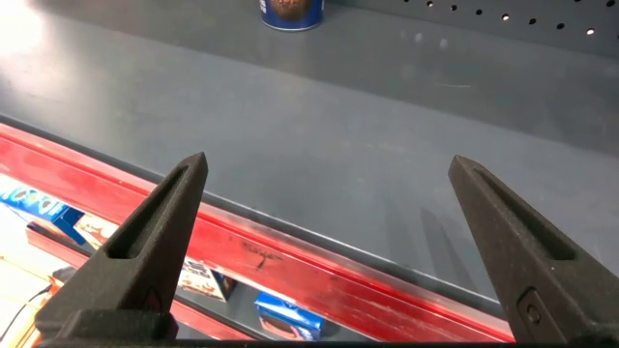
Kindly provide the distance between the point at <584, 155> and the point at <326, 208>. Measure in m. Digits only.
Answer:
0.161
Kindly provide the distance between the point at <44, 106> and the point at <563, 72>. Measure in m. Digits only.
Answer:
0.383
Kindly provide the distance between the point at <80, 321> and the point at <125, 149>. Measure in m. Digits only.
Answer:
0.159
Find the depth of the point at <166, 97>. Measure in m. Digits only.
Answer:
0.224
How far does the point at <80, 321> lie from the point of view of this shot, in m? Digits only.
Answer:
0.058
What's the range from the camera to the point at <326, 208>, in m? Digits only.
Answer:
0.169
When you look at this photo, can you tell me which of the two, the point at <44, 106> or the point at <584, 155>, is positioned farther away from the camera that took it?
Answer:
point at <44, 106>
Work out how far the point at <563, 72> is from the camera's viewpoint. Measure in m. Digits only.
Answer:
0.241
